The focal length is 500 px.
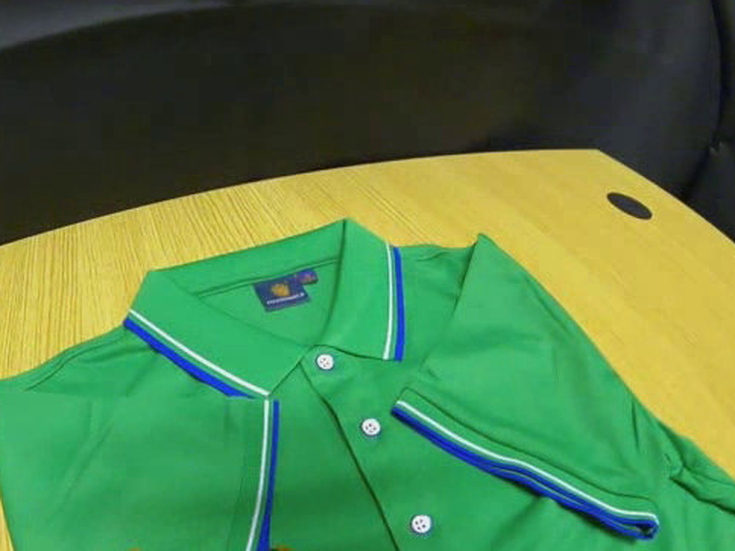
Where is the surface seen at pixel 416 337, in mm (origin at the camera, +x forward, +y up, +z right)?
(262, -37, 27)

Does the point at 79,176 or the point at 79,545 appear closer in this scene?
the point at 79,545

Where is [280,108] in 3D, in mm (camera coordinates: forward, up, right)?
(379, 159, -62)

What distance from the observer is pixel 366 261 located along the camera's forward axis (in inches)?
11.89

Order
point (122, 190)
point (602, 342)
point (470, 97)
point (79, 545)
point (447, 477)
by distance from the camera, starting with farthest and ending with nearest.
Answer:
point (470, 97)
point (122, 190)
point (602, 342)
point (447, 477)
point (79, 545)

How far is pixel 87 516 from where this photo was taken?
5.83 inches

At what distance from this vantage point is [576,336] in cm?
25.8

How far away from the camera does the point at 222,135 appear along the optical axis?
37.0 centimetres

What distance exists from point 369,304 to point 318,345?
46mm

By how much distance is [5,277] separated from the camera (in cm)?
28.1

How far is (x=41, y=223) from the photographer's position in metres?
0.328

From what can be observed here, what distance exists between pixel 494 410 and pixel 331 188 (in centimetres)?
26.1

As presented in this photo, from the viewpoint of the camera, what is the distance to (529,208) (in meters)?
0.421

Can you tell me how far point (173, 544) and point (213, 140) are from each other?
33.3cm

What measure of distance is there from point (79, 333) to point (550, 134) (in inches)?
21.19

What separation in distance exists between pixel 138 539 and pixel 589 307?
1.006 feet

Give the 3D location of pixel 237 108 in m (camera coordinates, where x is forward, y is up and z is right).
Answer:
(0.361, 0.155, -0.093)

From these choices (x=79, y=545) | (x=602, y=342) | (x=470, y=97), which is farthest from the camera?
(x=470, y=97)

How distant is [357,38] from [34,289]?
1.118 feet

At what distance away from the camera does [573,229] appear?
0.402 m

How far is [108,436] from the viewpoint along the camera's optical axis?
18.5 cm

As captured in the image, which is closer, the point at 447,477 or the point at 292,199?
the point at 447,477

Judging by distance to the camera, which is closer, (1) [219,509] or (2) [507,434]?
(1) [219,509]
